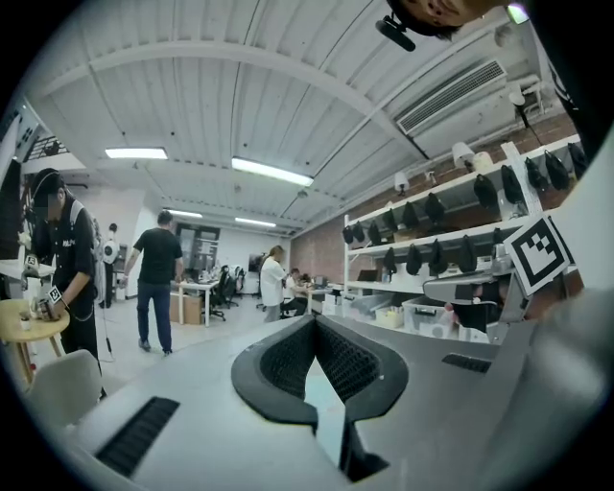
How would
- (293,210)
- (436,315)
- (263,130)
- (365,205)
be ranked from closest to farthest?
(436,315) → (263,130) → (365,205) → (293,210)

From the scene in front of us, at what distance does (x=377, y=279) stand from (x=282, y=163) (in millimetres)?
2297

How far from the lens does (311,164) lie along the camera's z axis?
2.22 meters

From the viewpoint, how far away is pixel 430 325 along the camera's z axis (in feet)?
2.74

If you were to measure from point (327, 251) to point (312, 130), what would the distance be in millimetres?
2640

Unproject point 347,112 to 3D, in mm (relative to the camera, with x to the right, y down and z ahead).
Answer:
(415, -1509, 1292)

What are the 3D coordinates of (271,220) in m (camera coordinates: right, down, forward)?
(-1.254, -0.788, 4.511)

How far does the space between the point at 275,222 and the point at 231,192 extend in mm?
1735

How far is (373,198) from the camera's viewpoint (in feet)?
8.10

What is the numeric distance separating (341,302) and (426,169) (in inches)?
94.10

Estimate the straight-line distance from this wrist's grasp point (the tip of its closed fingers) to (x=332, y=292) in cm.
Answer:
266.0

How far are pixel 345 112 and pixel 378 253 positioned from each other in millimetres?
1766

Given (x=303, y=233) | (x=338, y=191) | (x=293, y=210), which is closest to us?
(x=338, y=191)

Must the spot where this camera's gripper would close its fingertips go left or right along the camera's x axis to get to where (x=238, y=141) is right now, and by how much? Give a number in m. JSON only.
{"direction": "left", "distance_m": 1.050}

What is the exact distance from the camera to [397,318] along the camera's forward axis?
1.19m

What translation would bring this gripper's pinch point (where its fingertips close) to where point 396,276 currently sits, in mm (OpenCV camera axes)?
(838, 264, 1195)

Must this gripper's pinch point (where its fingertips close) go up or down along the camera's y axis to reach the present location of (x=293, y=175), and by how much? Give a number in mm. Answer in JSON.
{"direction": "up", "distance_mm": 1048}

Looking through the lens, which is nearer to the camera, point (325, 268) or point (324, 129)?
point (324, 129)

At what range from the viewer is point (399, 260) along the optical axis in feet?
6.10

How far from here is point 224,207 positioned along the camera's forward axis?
12.765 ft

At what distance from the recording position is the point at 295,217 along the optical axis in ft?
15.08

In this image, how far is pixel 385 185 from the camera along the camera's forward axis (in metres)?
2.15

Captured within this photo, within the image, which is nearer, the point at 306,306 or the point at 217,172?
the point at 217,172

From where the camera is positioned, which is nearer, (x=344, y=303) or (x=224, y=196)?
(x=344, y=303)

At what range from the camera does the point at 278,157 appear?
6.789 feet

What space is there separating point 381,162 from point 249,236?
4.78 m

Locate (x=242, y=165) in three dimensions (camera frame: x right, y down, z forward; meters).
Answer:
(-0.932, -1.073, 1.713)
